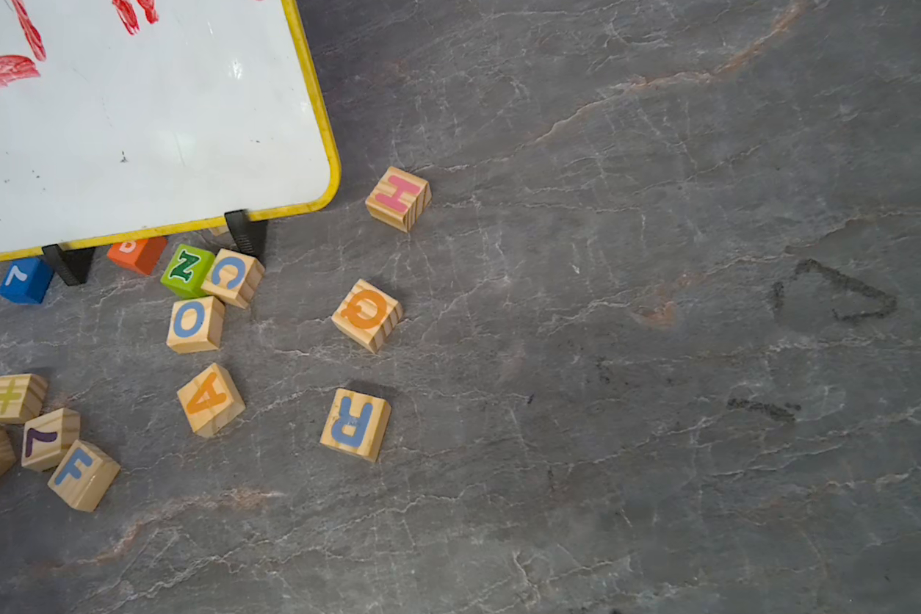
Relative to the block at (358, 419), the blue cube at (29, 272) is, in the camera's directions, 0.252 m left, 0.093 m up and 0.105 m forward.
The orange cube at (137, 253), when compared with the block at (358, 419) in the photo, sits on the left.
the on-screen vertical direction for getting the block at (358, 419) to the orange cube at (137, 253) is up
